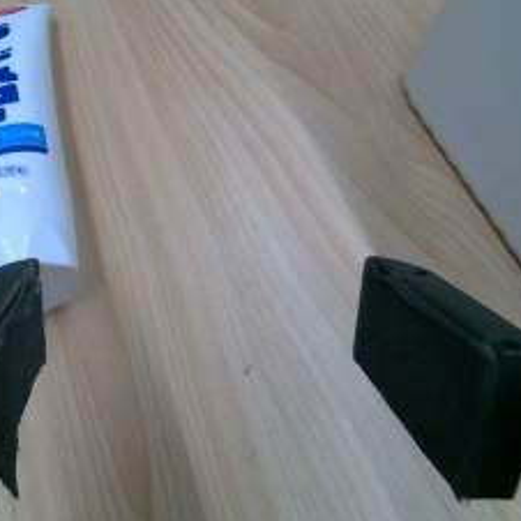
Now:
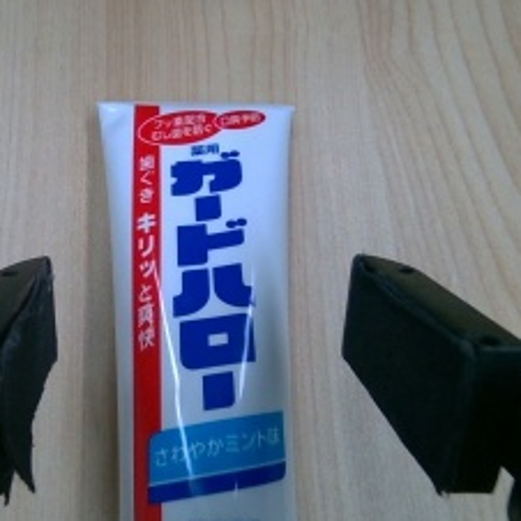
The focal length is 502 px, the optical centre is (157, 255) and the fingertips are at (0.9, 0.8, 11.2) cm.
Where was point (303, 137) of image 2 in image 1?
[65, 30]
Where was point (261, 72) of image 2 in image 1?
out of view
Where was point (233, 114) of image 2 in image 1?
[5, 9]
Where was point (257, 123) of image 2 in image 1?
[21, 10]
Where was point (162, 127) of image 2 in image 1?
out of view
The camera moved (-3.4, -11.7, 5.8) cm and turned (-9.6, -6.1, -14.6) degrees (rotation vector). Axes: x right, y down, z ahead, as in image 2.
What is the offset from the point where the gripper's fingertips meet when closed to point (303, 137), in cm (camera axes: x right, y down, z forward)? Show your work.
Match in image 1: (65, 30)
Lens distortion: small
With the camera's turn undone = (65, 30) rotated by (9.6, 6.1, 14.6) degrees = (189, -88)
Disparity in y = -88 − 137 = -225 px
Pixels from centre = -88 − 255 = -343 px
Depth = (focal length × move down − pixels from centre × move ahead) / disparity = (502 × (-11.7) − (-343) × 5.8) / (-225) = (-5873.4 − (-1989.4)) / (-225) = -3884 / (-225) = 17.3 cm
Right of the camera = (x − centre x) × depth / focal length = (303 − 157) × 17.3 / 502 = 5.0 cm
Down from the camera = (y − centre y) × depth / focal length = (137 − 255) × 17.3 / 502 = -4.1 cm
Offset = (right, down, depth) − fingertips = (5.0, -4.1, 17.3) − (0.9, 0.8, 11.2) = (4.1, -4.9, 6.1) cm
Between the fingers? no
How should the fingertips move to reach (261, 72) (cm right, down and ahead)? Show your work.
Match in image 1: out of view, so can't triangulate
Depth by eye ≈ 17.4 cm
Right of the camera = (x − centre x) × depth / focal length = (261 − 157) × 17.4 / 502 = 3.6 cm
Down from the camera = (y − centre y) × depth / focal length = (72 − 255) × 17.4 / 502 = -6.3 cm
Offset = (right, down, depth) − fingertips = (3.6, -6.3, 17.4) − (0.9, 0.8, 11.2) = (2.7, -7.1, 6.2) cm
Between the fingers? no
